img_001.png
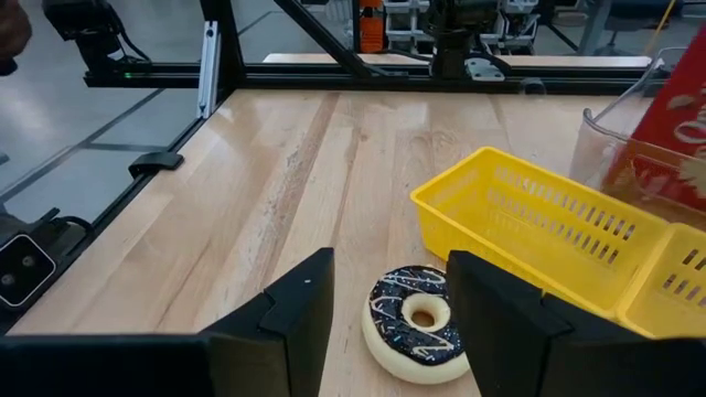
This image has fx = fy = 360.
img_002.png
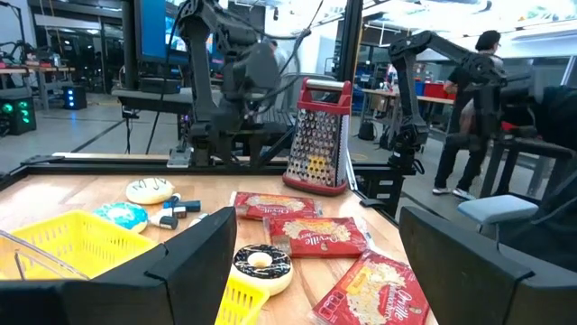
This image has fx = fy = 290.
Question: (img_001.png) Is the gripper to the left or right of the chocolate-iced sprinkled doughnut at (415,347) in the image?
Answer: left

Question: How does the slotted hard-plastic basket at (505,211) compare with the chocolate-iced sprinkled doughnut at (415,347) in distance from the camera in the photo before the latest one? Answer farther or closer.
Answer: farther

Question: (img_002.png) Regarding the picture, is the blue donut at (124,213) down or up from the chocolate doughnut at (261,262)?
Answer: up

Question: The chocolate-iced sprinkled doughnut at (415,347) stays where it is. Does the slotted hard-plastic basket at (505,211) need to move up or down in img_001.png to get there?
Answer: down

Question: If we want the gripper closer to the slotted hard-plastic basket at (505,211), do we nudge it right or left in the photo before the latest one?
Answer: right

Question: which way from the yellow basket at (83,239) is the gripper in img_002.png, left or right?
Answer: right

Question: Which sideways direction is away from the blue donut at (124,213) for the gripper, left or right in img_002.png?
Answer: right

